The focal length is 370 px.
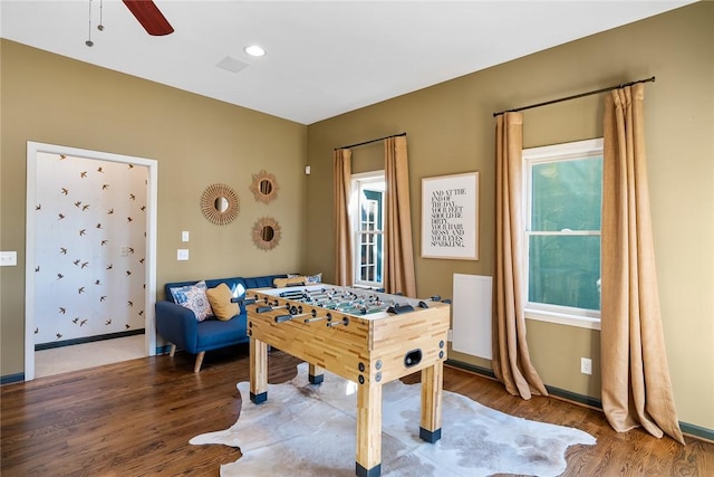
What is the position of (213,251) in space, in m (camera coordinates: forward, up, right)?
(4.55, -0.16, -1.77)

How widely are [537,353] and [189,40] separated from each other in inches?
158

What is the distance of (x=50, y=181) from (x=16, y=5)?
7.41 ft

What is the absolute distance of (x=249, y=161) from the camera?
16.0 ft

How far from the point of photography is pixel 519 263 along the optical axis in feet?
10.5

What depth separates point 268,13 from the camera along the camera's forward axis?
8.89 ft

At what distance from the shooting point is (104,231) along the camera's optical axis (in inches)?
187

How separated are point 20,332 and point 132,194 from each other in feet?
7.31

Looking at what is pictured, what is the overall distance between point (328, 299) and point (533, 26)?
2623 mm

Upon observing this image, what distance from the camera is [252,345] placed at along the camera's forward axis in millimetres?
2984

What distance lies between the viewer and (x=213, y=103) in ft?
14.8

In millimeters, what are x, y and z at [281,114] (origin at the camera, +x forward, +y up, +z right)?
(5086, 1707, -1038)

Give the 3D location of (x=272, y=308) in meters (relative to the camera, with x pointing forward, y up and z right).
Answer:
(2.61, -0.50, -0.59)

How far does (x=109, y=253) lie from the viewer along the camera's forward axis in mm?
4809

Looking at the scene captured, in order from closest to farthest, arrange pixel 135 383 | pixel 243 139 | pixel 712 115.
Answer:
1. pixel 712 115
2. pixel 135 383
3. pixel 243 139

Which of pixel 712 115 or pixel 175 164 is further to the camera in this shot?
pixel 175 164

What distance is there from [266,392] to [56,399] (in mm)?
1673

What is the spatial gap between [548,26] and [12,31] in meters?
4.31

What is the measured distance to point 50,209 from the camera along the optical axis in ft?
14.3

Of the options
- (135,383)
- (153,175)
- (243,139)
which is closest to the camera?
(135,383)

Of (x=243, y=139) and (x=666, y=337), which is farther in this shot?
(x=243, y=139)

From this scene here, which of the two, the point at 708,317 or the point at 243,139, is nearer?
the point at 708,317

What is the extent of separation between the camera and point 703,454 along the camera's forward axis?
233 cm
